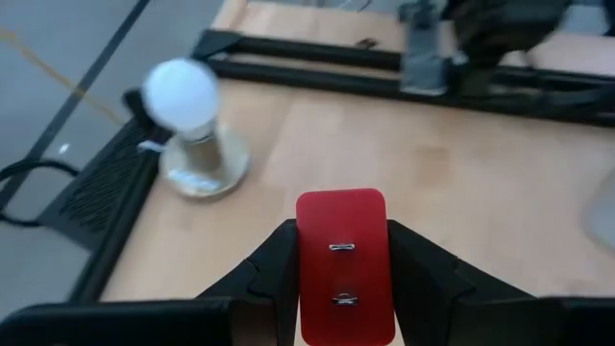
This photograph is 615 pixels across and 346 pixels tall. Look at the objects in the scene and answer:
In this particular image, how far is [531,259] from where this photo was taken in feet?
1.036

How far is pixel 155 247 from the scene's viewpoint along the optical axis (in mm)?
329

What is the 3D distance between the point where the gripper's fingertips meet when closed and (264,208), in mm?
248

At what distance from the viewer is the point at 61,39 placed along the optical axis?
176.1 centimetres

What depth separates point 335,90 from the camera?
42.6cm

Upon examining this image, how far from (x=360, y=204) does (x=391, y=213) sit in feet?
0.857

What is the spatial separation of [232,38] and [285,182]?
0.246 meters

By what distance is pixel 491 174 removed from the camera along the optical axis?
1.194 feet

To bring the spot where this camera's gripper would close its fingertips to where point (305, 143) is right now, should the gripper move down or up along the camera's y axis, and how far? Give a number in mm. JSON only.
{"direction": "up", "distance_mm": 59}

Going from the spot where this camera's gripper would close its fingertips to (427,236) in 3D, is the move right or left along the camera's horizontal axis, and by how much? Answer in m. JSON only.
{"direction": "right", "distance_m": 0.115}

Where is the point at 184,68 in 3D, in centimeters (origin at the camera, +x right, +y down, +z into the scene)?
(-10.3, -8.8, 25.5)

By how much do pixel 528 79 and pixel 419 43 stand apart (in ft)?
0.493

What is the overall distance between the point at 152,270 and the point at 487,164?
0.395 meters

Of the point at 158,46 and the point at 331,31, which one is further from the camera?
the point at 158,46

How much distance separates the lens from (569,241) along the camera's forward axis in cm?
32.4

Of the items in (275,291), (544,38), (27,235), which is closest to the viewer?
(275,291)

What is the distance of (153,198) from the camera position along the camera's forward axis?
35.6 centimetres

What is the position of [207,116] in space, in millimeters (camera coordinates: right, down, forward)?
(-89, -51, 269)

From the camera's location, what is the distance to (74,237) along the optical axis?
0.624 meters

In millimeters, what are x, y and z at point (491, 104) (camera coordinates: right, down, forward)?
(234, -92, 397)

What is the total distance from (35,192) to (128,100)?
50.83 inches

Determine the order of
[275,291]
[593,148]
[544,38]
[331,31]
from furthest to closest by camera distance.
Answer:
[331,31] → [593,148] → [544,38] → [275,291]

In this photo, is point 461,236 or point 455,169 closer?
point 461,236

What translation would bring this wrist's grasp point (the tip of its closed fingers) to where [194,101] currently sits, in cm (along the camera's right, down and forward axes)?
(-10.6, -8.1, 14.9)

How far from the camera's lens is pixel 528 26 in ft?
0.997

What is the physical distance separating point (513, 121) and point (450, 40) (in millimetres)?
146

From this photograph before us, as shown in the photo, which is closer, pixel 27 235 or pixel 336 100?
pixel 336 100
